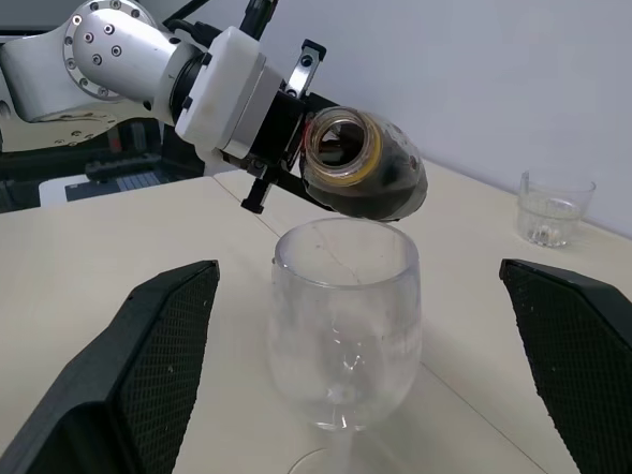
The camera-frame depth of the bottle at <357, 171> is 0.166 m.
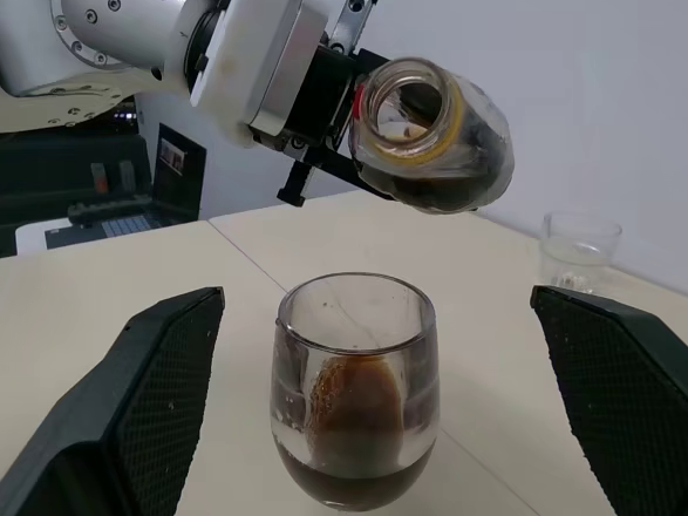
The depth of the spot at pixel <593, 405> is 0.082 m.
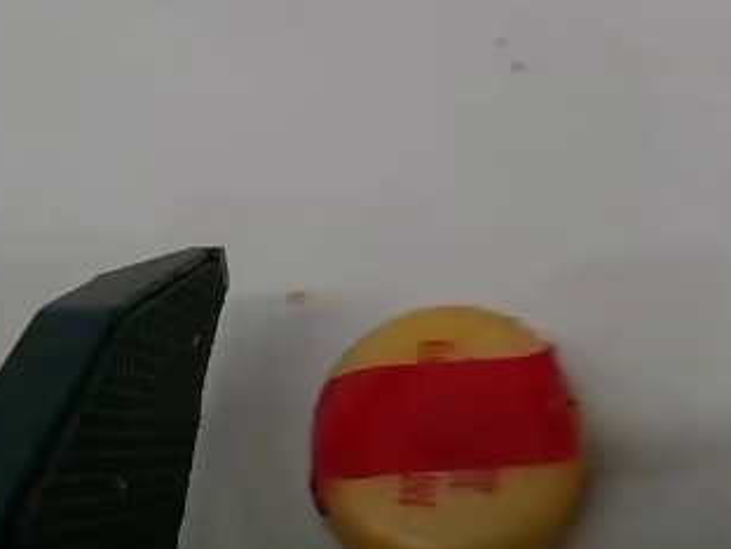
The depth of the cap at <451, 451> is 0.090 m.
